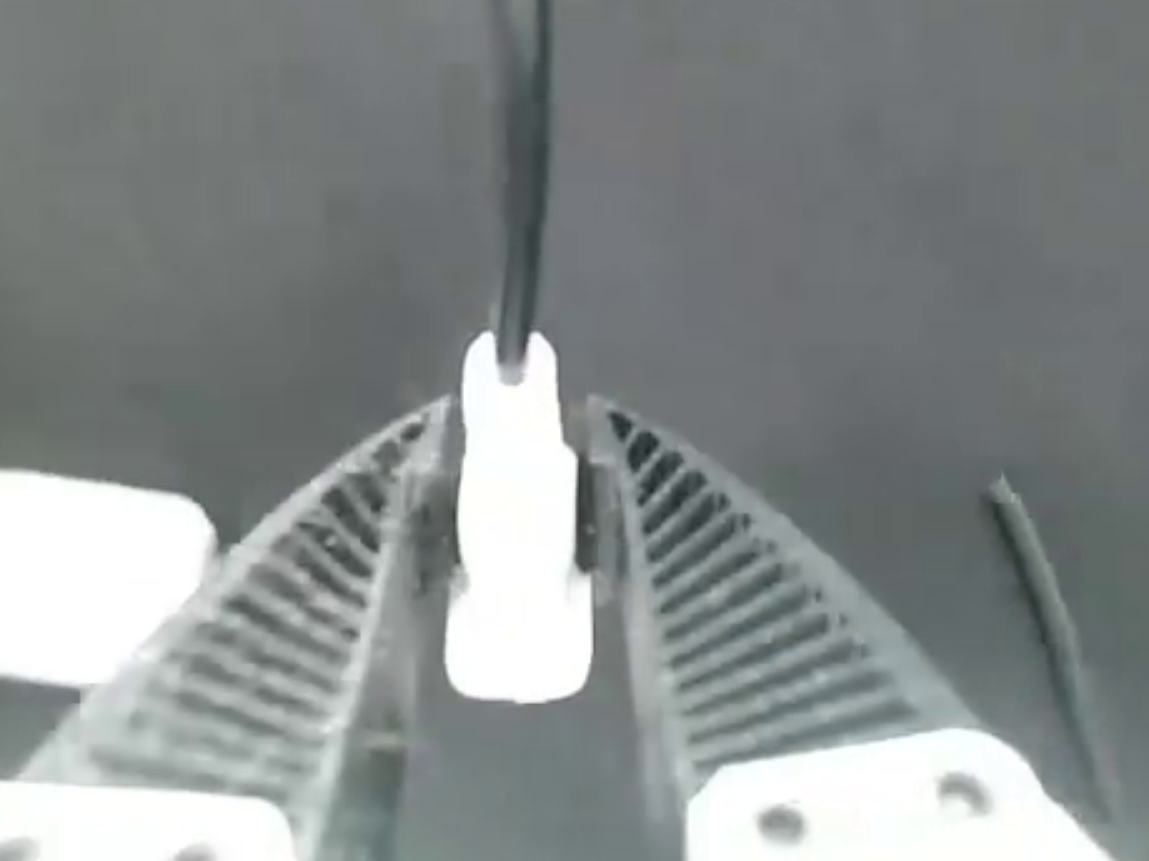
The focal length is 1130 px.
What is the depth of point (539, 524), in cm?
12.3
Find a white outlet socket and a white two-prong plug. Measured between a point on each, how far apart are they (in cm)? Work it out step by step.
White outlet socket: pixel (28, 569), depth ~ 19.7 cm
White two-prong plug: pixel (521, 556), depth ~ 12.4 cm
Offset across the image ~ 9.4 cm
Depth offset = 19.7 - 12.4 = 7.3 cm
Distance = sqrt(offset across the image**2 + depth offset**2) = sqrt(9.4**2 + 7.3**2) = 11.9 cm
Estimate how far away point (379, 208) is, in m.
0.22
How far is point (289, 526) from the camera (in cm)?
10.6
